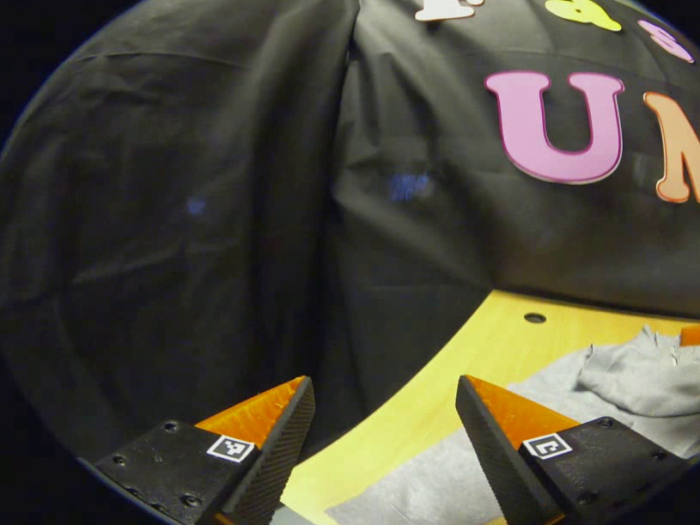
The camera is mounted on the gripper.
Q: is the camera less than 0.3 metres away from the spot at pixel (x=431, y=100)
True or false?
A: False
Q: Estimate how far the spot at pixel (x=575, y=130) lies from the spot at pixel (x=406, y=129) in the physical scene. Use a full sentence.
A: The actual distance between the spot at pixel (x=406, y=129) and the spot at pixel (x=575, y=130) is close to 0.411 metres.
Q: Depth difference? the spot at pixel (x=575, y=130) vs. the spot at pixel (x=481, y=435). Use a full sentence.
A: Relative to the camera, the spot at pixel (x=575, y=130) is deeper than the spot at pixel (x=481, y=435) by 0.292 metres.
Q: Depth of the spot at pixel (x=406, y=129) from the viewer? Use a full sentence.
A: The image puts the spot at pixel (x=406, y=129) at a depth of 0.594 metres.
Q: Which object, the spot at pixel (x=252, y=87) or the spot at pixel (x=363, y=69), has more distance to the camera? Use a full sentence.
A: Between the spot at pixel (x=252, y=87) and the spot at pixel (x=363, y=69), the more distant from the lens is the spot at pixel (x=363, y=69).
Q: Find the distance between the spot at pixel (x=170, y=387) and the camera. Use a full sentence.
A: In this image, the depth of the spot at pixel (x=170, y=387) is roughly 0.339 metres.
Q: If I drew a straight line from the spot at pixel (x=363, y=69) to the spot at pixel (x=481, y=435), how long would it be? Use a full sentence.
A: Taking depth into account, the spot at pixel (x=363, y=69) and the spot at pixel (x=481, y=435) are 0.826 metres apart.
